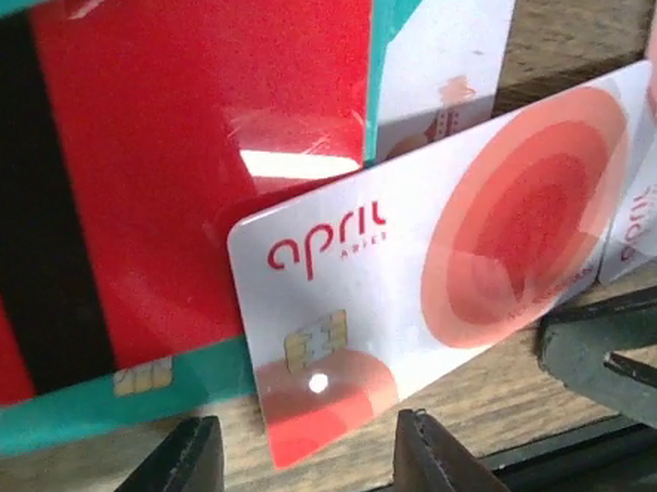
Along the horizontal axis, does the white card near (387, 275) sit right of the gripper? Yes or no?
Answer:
yes
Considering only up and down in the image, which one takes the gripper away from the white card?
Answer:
down
